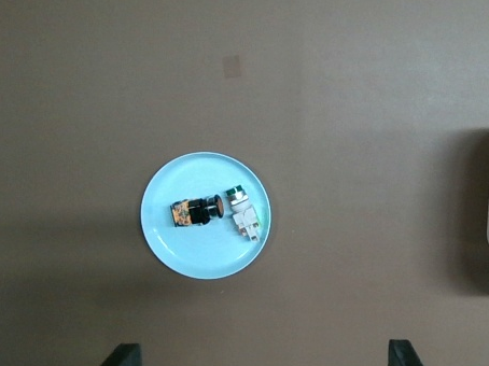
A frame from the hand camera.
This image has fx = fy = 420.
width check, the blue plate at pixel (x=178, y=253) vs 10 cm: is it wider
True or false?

true

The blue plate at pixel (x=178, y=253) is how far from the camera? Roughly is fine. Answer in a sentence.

The camera sees the blue plate at pixel (x=178, y=253) at a depth of 24 in.

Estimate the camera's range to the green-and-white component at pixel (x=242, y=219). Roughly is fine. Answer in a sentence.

The green-and-white component at pixel (x=242, y=219) has a depth from the camera of 23 in.

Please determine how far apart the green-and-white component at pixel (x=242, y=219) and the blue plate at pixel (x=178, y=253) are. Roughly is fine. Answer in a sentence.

The straight-line distance between the green-and-white component at pixel (x=242, y=219) and the blue plate at pixel (x=178, y=253) is 5 in.

